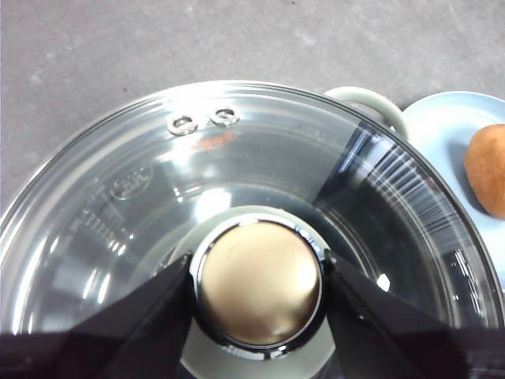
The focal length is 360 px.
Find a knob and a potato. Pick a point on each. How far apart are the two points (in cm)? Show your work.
Knob: pixel (259, 283), depth ≈ 11.3 cm
Potato: pixel (487, 169), depth ≈ 31.3 cm
Offset in the image plane ≈ 20.4 cm
Depth offset = 31.3 − 11.3 = 20.0 cm
Distance = √(offset in the image plane² + depth offset²) = √(20.4² + 20.0²) = 28.6 cm
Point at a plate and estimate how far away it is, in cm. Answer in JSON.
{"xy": [442, 134], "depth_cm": 36.4}
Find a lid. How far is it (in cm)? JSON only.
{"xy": [142, 197], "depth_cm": 20.9}
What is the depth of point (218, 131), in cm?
20.7
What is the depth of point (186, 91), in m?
0.195
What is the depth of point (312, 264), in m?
0.119
